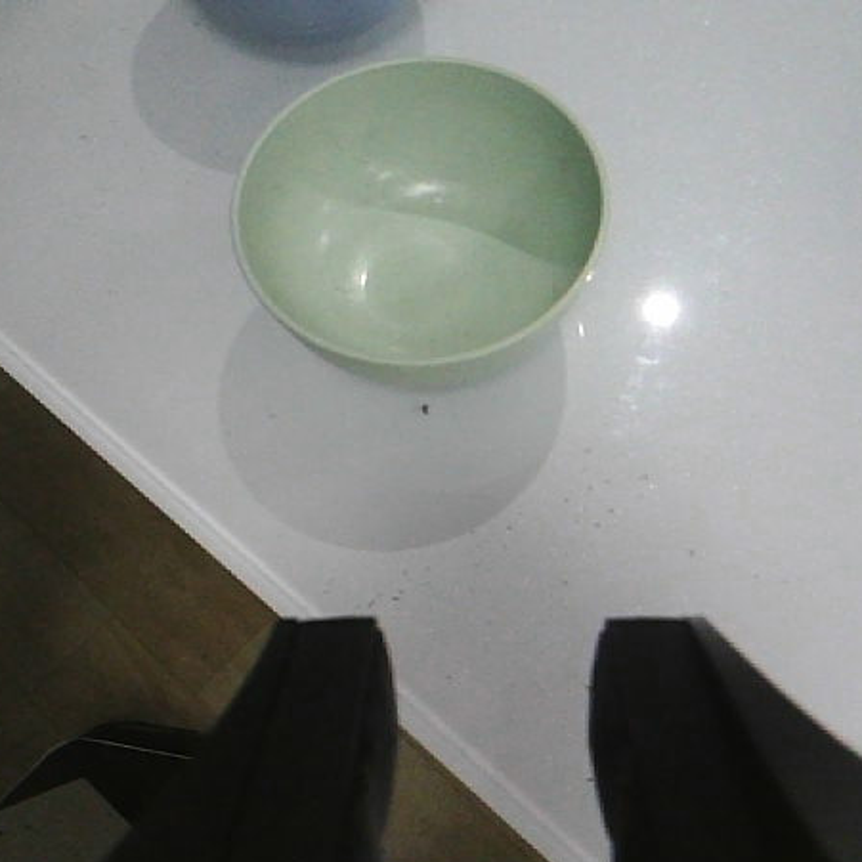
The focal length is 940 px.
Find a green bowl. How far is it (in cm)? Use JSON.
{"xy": [419, 201], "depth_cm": 40.4}
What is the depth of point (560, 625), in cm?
33.0
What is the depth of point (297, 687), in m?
0.097
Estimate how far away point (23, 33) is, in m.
0.453
